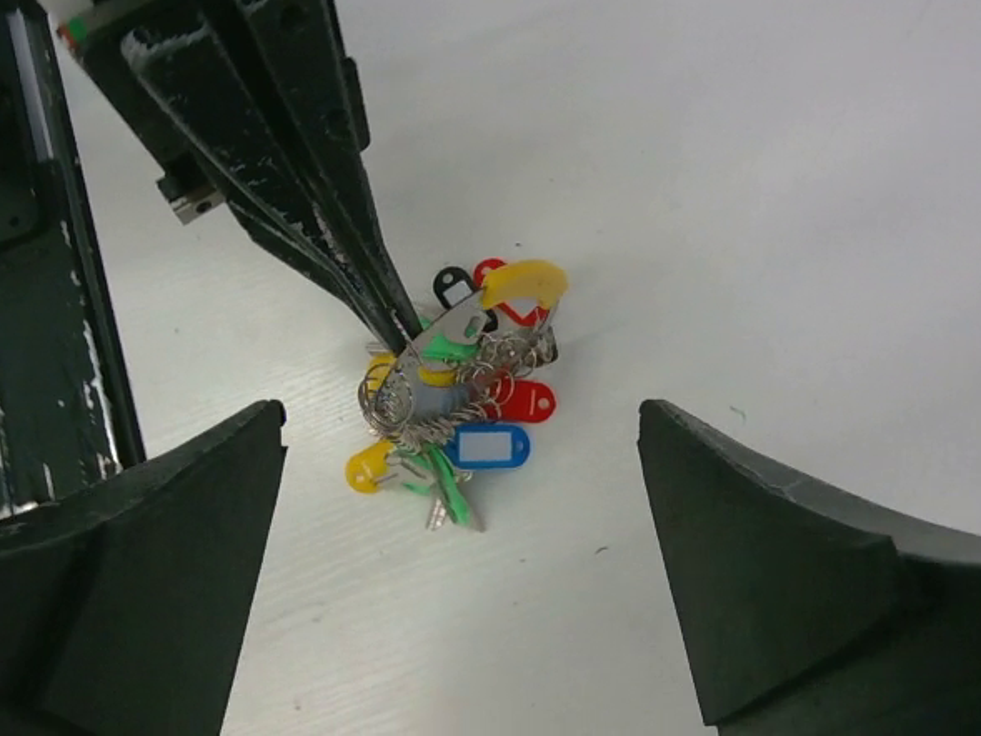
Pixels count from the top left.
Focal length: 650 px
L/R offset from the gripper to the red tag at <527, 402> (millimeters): right by 32
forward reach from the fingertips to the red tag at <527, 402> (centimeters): 10.7
